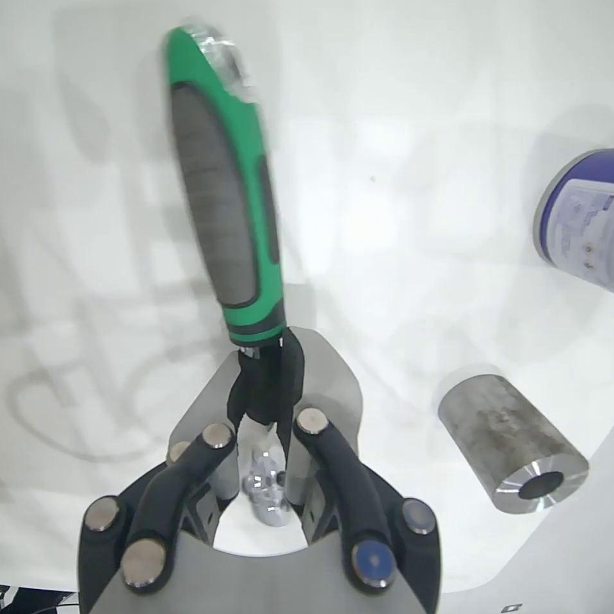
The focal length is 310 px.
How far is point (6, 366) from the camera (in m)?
0.16
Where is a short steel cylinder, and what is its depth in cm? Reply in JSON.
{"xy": [506, 436], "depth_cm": 11.9}
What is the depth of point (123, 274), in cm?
13.3
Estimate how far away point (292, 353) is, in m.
0.10
